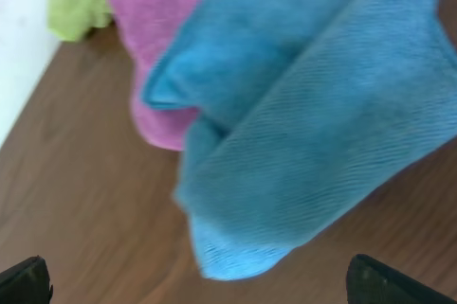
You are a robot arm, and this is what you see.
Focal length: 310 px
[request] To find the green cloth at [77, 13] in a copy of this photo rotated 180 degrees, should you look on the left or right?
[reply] right
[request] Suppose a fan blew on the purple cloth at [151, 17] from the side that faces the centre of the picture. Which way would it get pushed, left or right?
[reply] left
